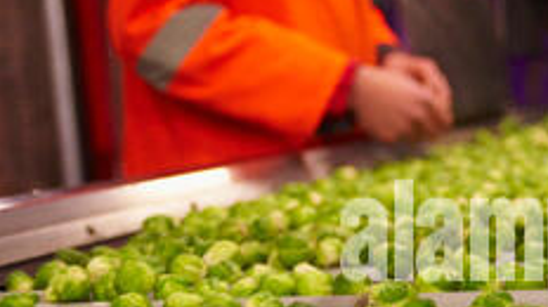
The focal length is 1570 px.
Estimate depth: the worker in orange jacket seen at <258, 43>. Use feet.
7.6 ft
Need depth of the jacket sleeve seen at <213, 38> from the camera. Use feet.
7.6 ft
